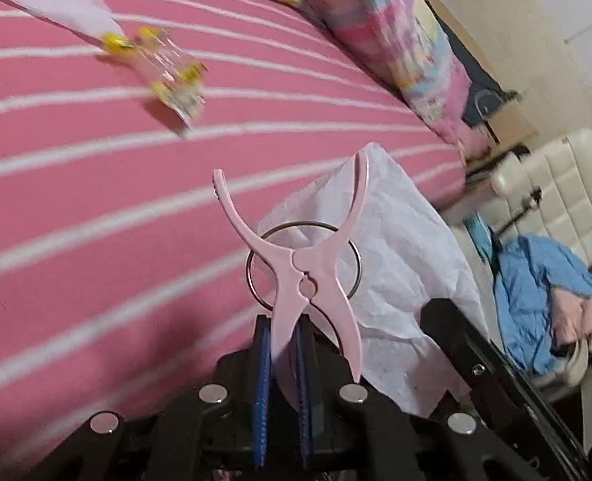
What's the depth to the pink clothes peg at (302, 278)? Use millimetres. Its depth is about 117 mm.
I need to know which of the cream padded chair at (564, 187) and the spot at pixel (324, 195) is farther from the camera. The more distant is the cream padded chair at (564, 187).
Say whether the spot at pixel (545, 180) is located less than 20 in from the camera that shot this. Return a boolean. False
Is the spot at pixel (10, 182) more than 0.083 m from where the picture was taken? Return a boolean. True
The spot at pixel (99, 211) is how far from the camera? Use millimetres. Maybe 232 mm.
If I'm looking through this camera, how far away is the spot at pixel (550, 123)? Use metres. Approximately 1.310 m.
